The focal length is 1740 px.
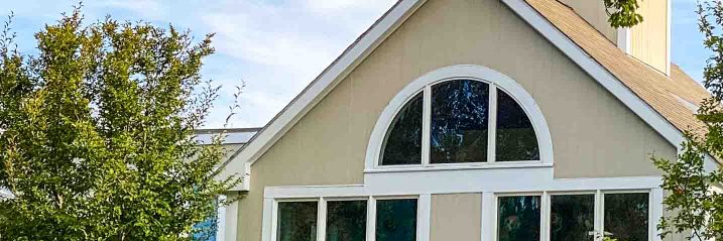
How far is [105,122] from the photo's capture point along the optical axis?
66.9 feet

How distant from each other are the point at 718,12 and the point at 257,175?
288 inches

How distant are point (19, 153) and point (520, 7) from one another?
6460mm

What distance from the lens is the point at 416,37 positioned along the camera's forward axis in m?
22.6

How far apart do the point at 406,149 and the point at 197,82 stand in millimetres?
3107

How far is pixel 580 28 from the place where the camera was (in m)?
23.8

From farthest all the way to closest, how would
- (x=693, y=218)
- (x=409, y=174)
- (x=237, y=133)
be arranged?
(x=237, y=133) > (x=409, y=174) > (x=693, y=218)

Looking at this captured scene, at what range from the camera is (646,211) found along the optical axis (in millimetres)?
20885

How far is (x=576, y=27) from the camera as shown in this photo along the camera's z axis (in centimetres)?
2356

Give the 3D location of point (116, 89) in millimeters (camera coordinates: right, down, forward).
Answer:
(-2817, -360, 20208)

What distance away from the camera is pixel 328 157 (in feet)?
74.5

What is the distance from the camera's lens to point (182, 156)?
67.3 ft

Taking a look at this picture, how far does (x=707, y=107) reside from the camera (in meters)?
18.5

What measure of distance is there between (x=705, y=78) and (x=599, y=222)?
3.39 metres

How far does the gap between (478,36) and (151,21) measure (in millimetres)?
4221

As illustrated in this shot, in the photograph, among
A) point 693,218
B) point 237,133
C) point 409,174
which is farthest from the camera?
point 237,133

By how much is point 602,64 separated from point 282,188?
15.0ft

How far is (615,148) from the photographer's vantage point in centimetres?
2119

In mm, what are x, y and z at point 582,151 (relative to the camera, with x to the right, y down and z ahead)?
(2725, 386, 21333)

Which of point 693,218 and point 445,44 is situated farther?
point 445,44

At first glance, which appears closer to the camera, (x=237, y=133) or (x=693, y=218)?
(x=693, y=218)

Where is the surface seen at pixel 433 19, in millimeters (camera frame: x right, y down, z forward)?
(930, -1309, 22531)
